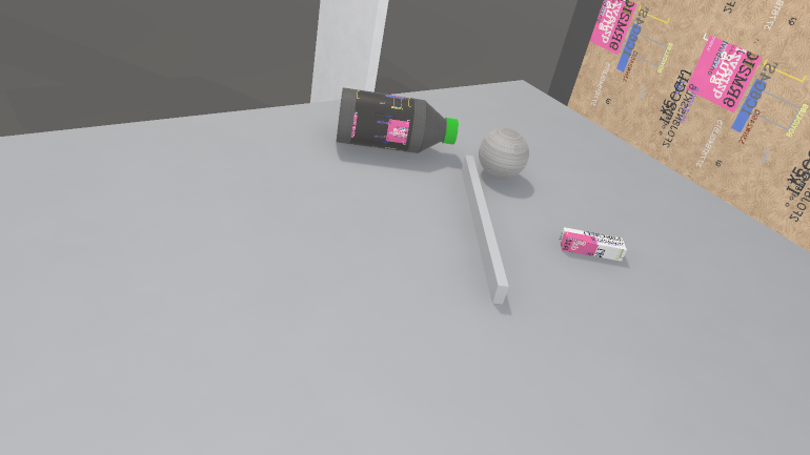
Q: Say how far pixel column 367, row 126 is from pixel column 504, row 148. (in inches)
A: Around 5.9 inches
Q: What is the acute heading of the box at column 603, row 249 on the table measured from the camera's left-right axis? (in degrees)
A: Around 4°
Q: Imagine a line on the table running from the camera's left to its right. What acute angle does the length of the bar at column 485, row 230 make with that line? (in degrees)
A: Around 88°
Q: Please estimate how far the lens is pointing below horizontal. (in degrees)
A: Around 35°
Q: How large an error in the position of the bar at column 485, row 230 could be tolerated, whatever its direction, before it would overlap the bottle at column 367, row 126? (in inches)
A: Around 0.9 inches
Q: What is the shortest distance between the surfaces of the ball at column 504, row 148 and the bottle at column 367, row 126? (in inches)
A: Around 1.1 inches
